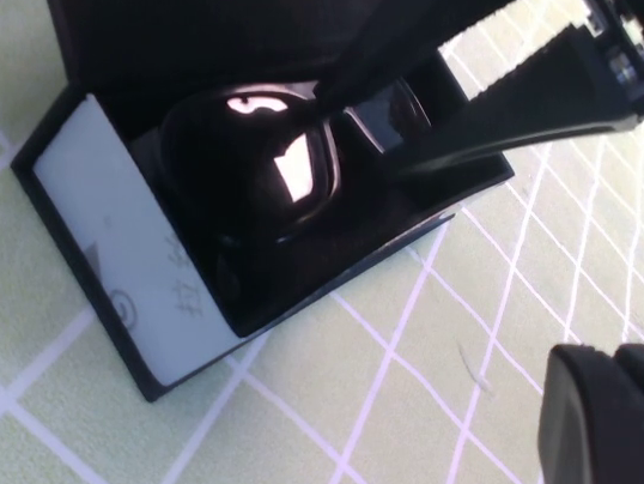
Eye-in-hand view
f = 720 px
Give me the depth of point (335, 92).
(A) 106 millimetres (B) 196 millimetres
B
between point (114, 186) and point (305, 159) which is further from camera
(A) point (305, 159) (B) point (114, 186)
A
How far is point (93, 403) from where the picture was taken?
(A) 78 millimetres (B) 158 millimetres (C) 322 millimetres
B
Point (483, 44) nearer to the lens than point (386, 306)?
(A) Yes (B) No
B
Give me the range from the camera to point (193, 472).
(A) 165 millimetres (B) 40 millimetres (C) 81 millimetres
A
